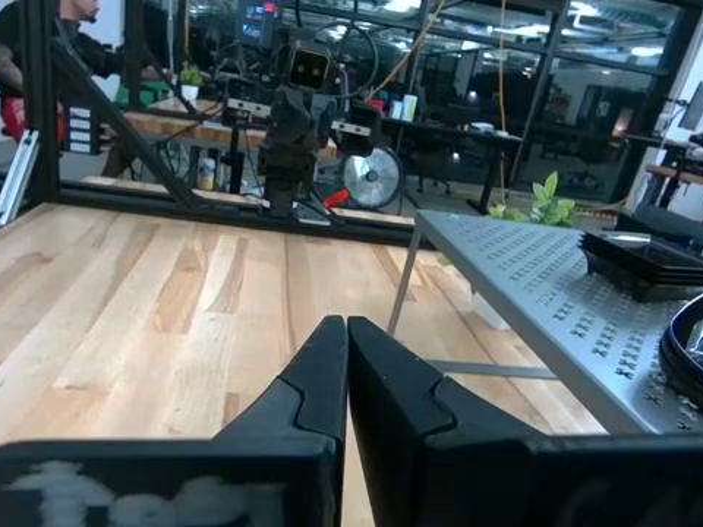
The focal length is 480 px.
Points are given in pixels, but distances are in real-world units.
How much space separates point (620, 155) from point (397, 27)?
2.458m

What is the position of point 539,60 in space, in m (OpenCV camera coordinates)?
(1.709, -1.856, 4.499)

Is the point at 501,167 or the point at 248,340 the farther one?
the point at 501,167

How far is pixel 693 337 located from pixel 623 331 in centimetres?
3.0

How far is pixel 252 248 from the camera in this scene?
67.1 centimetres

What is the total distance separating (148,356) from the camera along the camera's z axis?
1.299ft

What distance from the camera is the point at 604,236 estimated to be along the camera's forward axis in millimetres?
319

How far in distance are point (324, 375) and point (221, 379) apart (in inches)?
13.34

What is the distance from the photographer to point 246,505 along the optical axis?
0.118 ft

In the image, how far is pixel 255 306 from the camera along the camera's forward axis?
513 mm

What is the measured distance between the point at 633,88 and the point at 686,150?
1115 mm

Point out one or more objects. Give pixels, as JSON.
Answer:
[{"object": "square plates", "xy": [655, 256]}]

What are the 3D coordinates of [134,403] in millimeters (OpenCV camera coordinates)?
(-162, 104, 341)

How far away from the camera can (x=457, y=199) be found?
16.148ft

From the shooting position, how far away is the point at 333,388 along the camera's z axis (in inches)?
2.80

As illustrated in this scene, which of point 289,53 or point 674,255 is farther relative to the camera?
point 289,53

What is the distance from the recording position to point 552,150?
4.773 m
